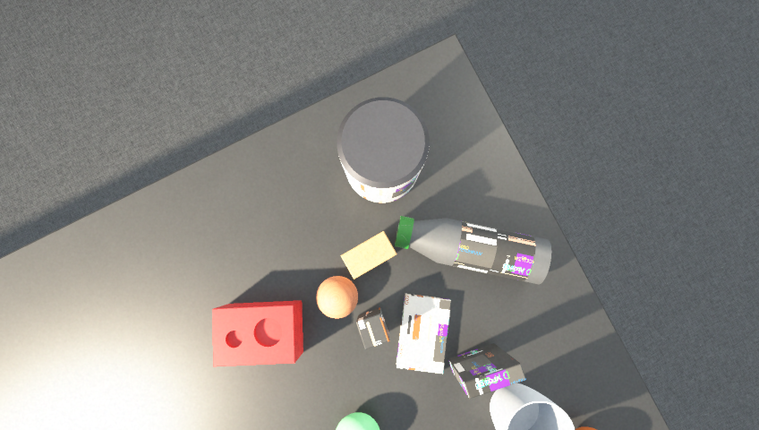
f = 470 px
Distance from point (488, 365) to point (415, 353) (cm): 7.7
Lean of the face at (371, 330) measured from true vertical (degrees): 90
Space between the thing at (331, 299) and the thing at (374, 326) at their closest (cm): 0.8
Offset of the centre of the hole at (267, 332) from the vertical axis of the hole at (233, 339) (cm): 3.1
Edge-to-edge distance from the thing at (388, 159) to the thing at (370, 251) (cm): 3.2
